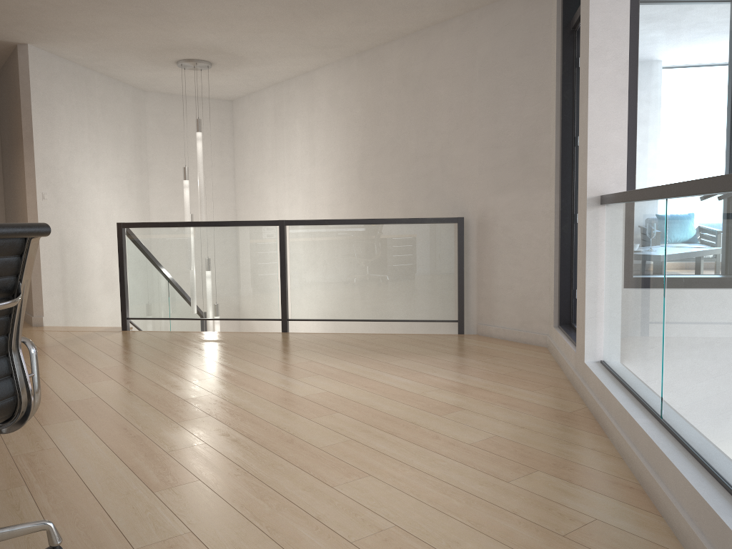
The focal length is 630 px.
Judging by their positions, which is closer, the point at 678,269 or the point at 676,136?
the point at 678,269

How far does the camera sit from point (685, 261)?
2.17 m

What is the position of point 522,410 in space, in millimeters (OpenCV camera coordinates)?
(806, 699, 3256)

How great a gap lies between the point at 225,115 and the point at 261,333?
173 inches

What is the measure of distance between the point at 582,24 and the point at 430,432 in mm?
2350

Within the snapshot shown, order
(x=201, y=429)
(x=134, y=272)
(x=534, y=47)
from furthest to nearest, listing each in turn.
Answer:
1. (x=134, y=272)
2. (x=534, y=47)
3. (x=201, y=429)

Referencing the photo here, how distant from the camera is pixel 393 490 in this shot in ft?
7.62

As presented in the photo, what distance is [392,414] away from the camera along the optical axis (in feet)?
10.6

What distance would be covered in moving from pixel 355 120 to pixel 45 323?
3.71 metres

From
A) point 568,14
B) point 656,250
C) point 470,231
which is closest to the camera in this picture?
point 656,250

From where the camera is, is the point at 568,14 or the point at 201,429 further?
the point at 568,14

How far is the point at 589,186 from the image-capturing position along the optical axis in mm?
3365

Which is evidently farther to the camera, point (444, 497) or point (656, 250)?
point (656, 250)

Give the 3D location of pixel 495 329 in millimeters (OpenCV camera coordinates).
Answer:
(1067, 458, 5240)

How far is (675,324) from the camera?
7.42 ft

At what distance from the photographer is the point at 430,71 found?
568 centimetres

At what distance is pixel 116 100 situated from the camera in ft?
24.7

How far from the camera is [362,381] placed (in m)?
3.90

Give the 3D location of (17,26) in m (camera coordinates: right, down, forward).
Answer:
(-3.00, -2.14, 5.46)

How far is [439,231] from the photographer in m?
5.41

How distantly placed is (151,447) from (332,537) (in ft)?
3.89

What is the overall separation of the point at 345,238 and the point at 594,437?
3.13 m

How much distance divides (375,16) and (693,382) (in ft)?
13.9
